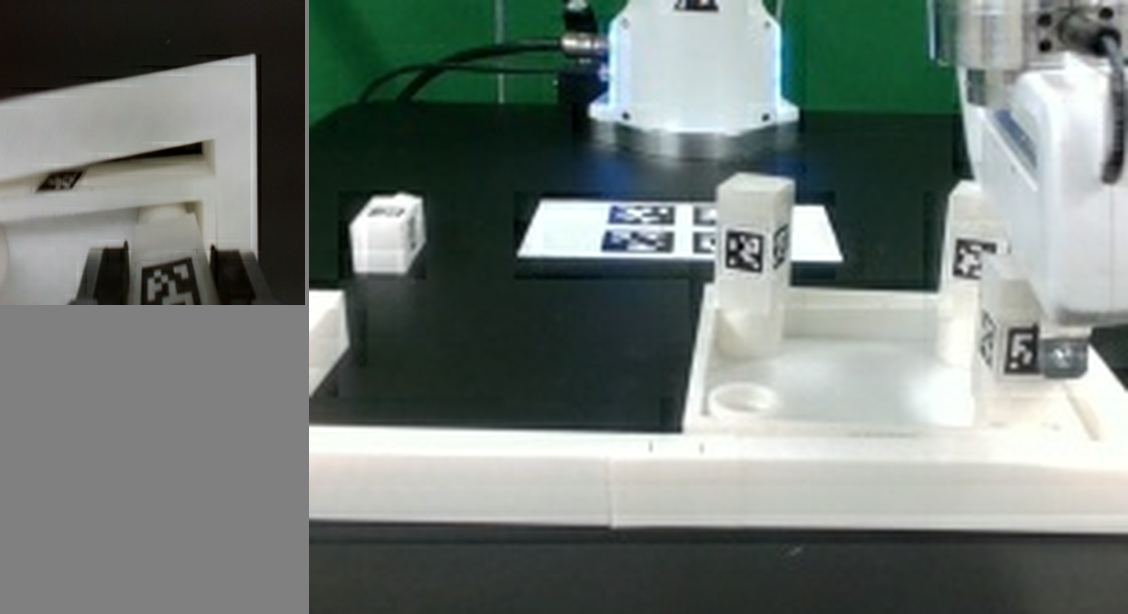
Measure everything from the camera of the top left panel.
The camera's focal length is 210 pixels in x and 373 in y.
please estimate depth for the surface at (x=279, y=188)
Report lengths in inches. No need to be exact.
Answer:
Looks like 5 inches.
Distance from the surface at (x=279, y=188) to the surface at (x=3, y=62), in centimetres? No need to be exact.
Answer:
That's roughly 17 centimetres.
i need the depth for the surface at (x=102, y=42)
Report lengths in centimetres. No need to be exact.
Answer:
Maybe 12 centimetres.
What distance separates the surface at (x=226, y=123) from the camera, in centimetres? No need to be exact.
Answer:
The depth is 11 centimetres.
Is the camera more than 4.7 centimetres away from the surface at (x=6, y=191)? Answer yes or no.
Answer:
Yes
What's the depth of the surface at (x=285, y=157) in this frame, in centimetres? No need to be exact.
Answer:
That's 13 centimetres.
